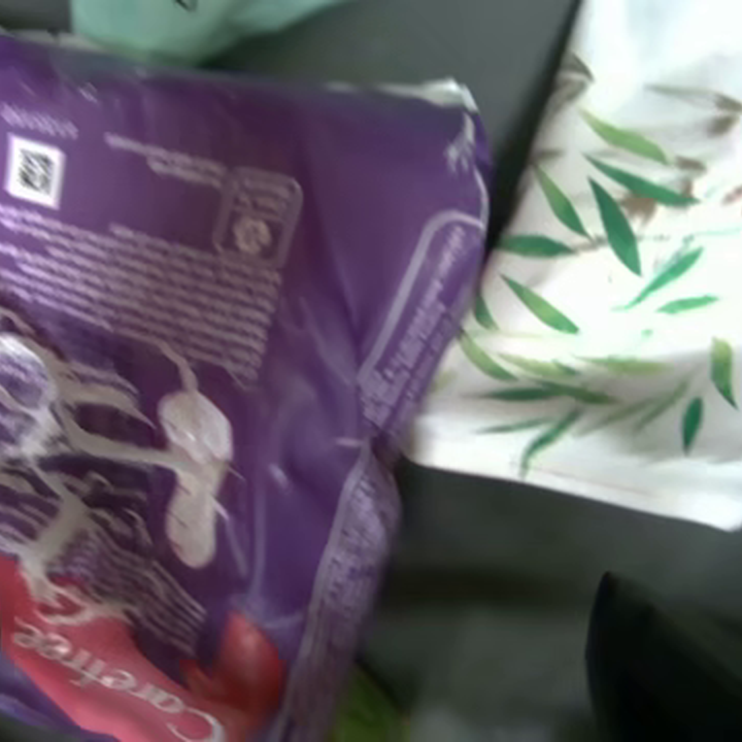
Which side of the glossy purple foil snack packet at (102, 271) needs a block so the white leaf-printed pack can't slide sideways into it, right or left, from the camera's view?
right

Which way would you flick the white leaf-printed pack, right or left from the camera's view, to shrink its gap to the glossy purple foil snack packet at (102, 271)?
left

